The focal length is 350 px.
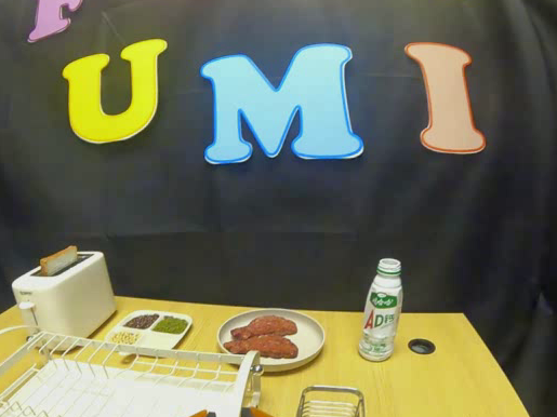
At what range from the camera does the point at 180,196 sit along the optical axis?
0.802 m

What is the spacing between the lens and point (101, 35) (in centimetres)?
76.1

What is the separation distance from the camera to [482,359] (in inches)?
20.67

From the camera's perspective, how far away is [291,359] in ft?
1.849

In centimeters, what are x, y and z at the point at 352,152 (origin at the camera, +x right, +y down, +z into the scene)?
(15.4, -13.7, 72.8)

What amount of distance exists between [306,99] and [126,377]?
70.2cm

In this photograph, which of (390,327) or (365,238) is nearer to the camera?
(390,327)

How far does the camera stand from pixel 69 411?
0.363 meters

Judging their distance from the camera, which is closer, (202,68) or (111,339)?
(111,339)

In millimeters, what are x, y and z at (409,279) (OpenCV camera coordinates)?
(300, 170, 750)

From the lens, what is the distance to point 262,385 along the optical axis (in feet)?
1.588

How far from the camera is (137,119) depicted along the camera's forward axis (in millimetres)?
787

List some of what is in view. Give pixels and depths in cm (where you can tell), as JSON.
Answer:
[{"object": "white toaster", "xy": [64, 296], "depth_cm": 55.6}, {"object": "small bottle", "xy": [382, 310], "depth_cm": 53.3}, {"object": "white wire dish rack", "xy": [36, 385]}]

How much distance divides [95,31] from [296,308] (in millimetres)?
989

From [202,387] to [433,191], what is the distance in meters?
0.627

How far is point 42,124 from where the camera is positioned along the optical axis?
0.806 metres

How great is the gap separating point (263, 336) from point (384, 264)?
273 mm

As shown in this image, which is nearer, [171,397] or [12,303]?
[171,397]
